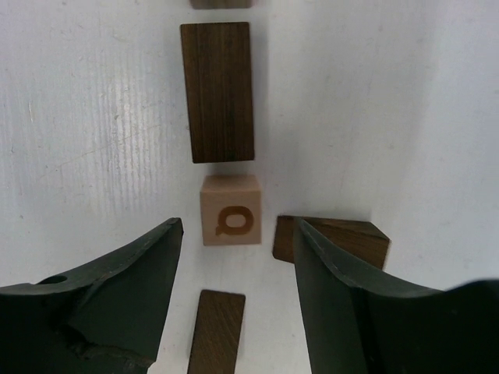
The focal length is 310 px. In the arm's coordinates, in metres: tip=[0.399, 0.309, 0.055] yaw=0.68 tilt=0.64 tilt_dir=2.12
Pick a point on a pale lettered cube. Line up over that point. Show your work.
Pale lettered cube: pixel (231, 198)
Going straight down, the gripper lands at: (236, 222)
Offset right in the picture: about -0.003 m
Offset up in the picture: about 0.013 m
Picture right, in the arm's axes = (cos(yaw), sin(yaw)) = (cos(0.68), sin(0.68)) = (0.778, 0.629)
Picture up, in the arm's axes = (-sin(yaw), cos(yaw)) = (-0.629, 0.778)
Move = offset right * picture right + offset up * picture up = -0.003 * (0.778, 0.629) + 0.013 * (-0.629, 0.778) = (-0.011, 0.008) m
New position = tip + move = (0.399, 0.309) + (-0.011, 0.008) = (0.388, 0.317) m
Length of the move = sqrt((-0.011)^2 + 0.008^2) = 0.014 m
Lined up before moving (within 0.02 m)? 0.014 < 0.02, so yes
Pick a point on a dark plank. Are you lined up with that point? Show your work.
Dark plank: pixel (221, 309)
Going straight down, the gripper lands at: (236, 222)
Offset right in the picture: about -0.008 m
Offset up in the picture: about -0.069 m
Picture right, in the arm's axes = (cos(yaw), sin(yaw)) = (cos(0.68), sin(0.68)) = (0.778, 0.629)
Picture up, in the arm's axes = (-sin(yaw), cos(yaw)) = (-0.629, 0.778)
Move = offset right * picture right + offset up * picture up = -0.008 * (0.778, 0.629) + (-0.069) * (-0.629, 0.778) = (0.037, -0.059) m
New position = tip + move = (0.399, 0.309) + (0.037, -0.059) = (0.436, 0.250) m
Length of the move = sqrt(0.037^2 + (-0.059)^2) = 0.070 m
Lined up (within 0.02 m)? 0.070 >= 0.02, so no
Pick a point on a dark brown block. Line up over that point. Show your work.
Dark brown block: pixel (215, 48)
Going straight down, the gripper lands at: (236, 222)
Offset right in the picture: about -0.009 m
Offset up in the picture: about 0.079 m
Picture right, in the arm's axes = (cos(yaw), sin(yaw)) = (cos(0.68), sin(0.68)) = (0.778, 0.629)
Picture up, in the arm's axes = (-sin(yaw), cos(yaw)) = (-0.629, 0.778)
Move = offset right * picture right + offset up * picture up = -0.009 * (0.778, 0.629) + 0.079 * (-0.629, 0.778) = (-0.057, 0.056) m
New position = tip + move = (0.399, 0.309) + (-0.057, 0.056) = (0.342, 0.365) m
Length of the move = sqrt((-0.057)^2 + 0.056^2) = 0.080 m
Lined up before moving (within 0.02 m)? 0.080 >= 0.02, so no
